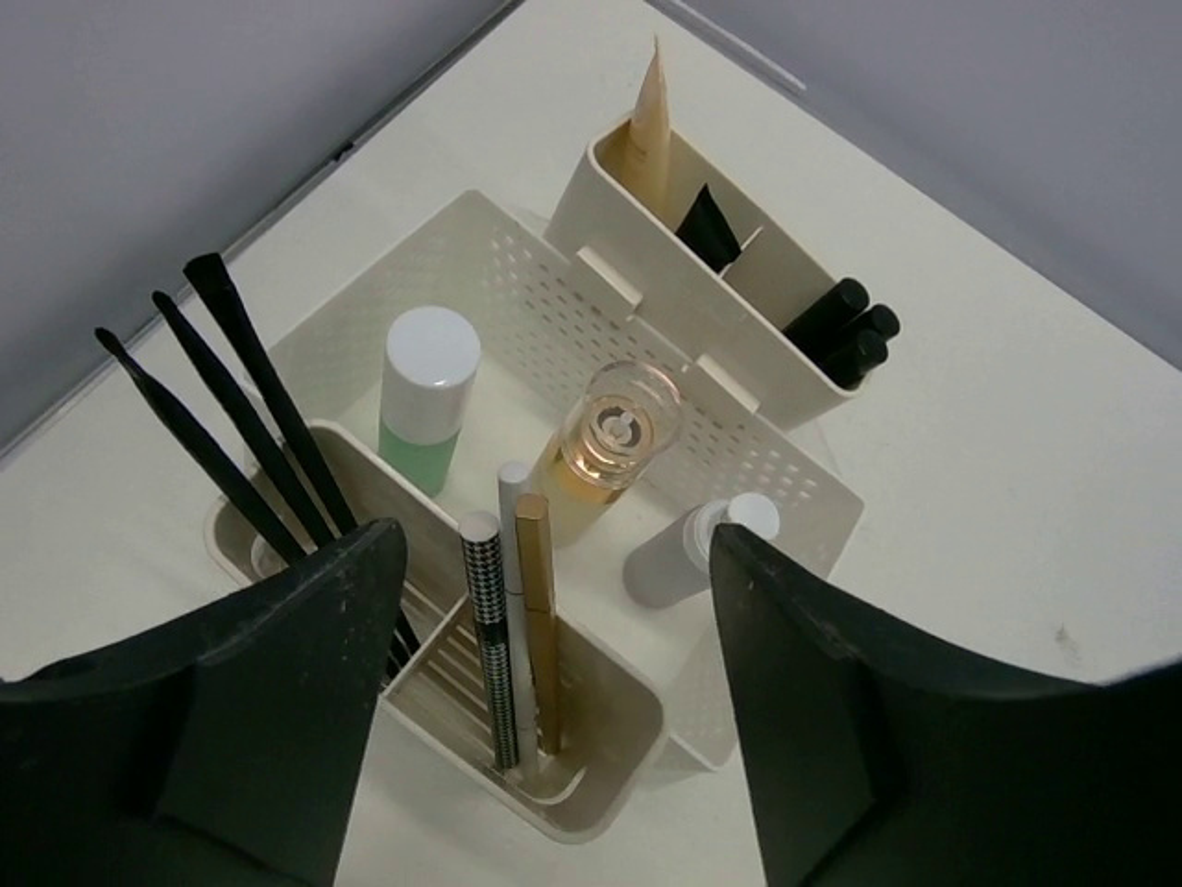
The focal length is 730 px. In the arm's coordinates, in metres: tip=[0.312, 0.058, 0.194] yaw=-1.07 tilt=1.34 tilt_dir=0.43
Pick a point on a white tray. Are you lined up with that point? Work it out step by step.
White tray: pixel (473, 263)
Where the gripper would land if lowered vertically: (542, 555)
Error right in the image ~ -0.011 m
Error up in the image ~ 0.152 m
Image right, in the arm's axes = (cos(yaw), sin(yaw)) = (cos(-1.07), sin(-1.07)) = (0.480, -0.877)
Image up, in the arm's axes = (-sin(yaw), cos(yaw)) = (0.877, 0.480)
Move = error right * image right + error up * image up = -0.011 * (0.480, -0.877) + 0.152 * (0.877, 0.480) = (0.128, 0.083) m
New position = tip + move = (0.312, 0.058) + (0.128, 0.083) = (0.440, 0.141) m
Distance to move = sqrt(0.128**2 + 0.083**2) = 0.153 m
Lined up (within 0.02 m)? 0.153 >= 0.02, so no
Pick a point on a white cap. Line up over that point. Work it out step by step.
White cap: pixel (433, 346)
Where the gripper would land if lowered vertically: (542, 555)
Error right in the image ~ -0.026 m
Error up in the image ~ 0.077 m
Image right, in the arm's axes = (cos(yaw), sin(yaw)) = (cos(-1.07), sin(-1.07)) = (0.480, -0.877)
Image up, in the arm's axes = (-sin(yaw), cos(yaw)) = (0.877, 0.480)
Move = error right * image right + error up * image up = -0.026 * (0.480, -0.877) + 0.077 * (0.877, 0.480) = (0.055, 0.060) m
New position = tip + move = (0.312, 0.058) + (0.055, 0.060) = (0.367, 0.118) m
Distance to move = sqrt(0.055**2 + 0.060**2) = 0.081 m
Lined up before moving (within 0.02 m)? 0.081 >= 0.02, so no
